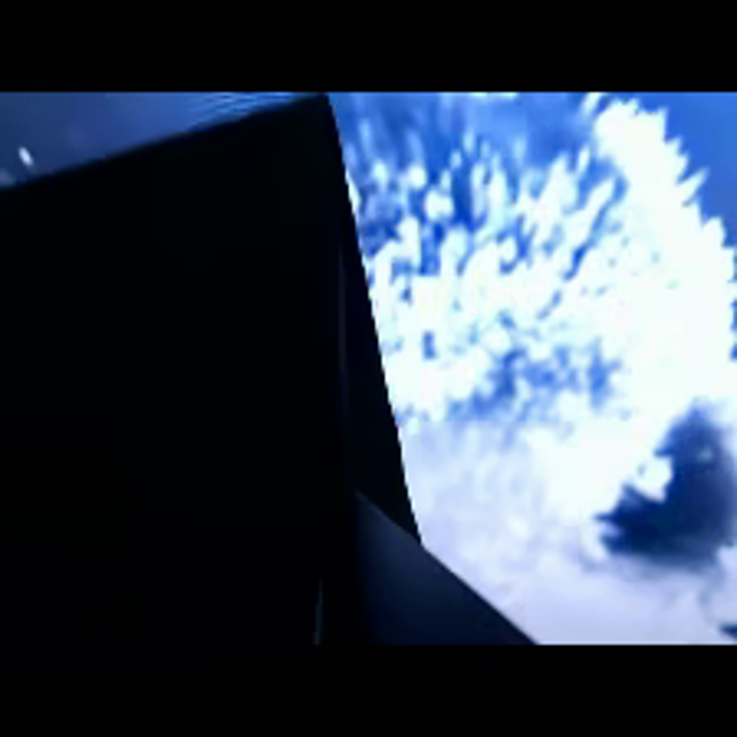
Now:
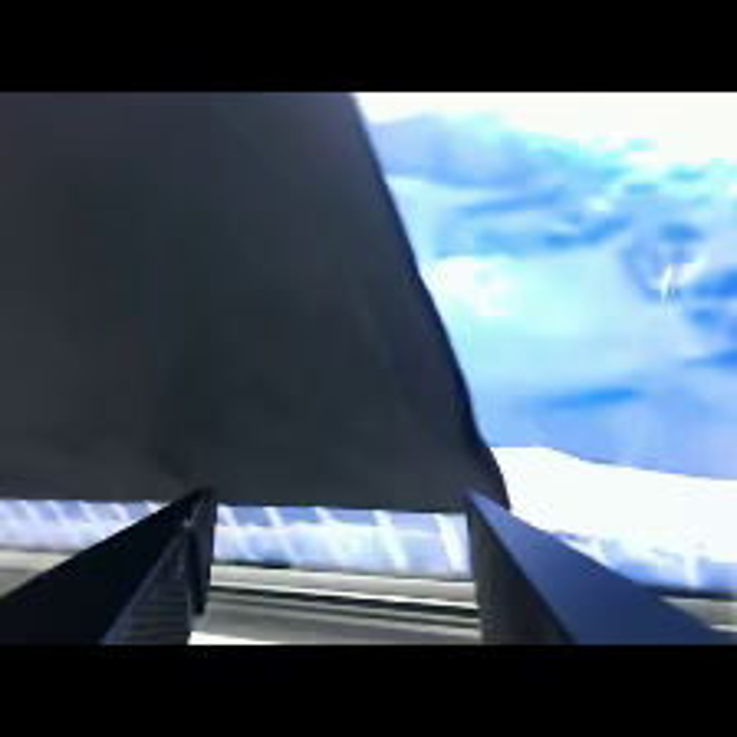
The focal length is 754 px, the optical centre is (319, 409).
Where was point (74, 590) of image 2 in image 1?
on the gripper
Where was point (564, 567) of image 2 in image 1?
on the gripper
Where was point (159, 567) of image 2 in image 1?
on the gripper
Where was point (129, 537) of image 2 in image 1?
on the gripper
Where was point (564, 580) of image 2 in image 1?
on the gripper
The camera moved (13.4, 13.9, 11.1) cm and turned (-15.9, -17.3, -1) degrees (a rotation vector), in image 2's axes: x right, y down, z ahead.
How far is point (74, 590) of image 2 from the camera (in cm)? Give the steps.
Match in image 1: it moves with the camera, so can't triangulate
Depth by eye ≈ 11.3 cm
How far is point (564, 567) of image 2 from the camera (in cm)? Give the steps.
Match in image 1: it moves with the camera, so can't triangulate
Depth by eye ≈ 12.1 cm
